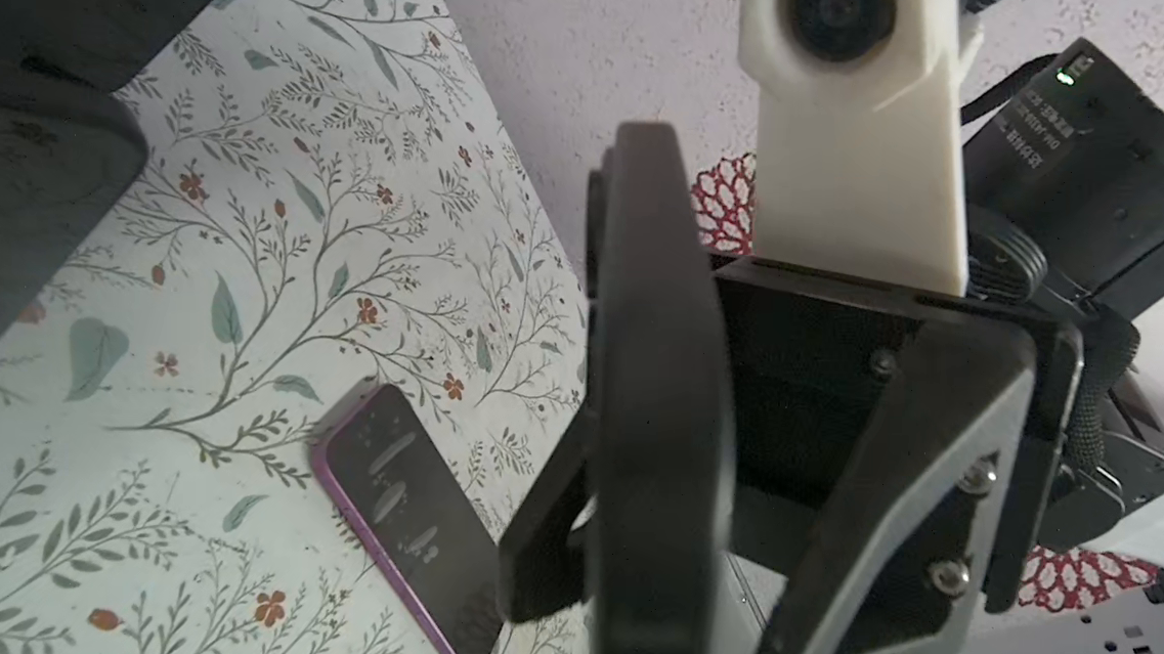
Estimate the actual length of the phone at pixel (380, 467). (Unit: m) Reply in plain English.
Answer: Looks like 0.144 meters.
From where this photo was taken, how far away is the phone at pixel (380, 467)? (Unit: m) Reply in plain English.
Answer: Approximately 0.353 meters.
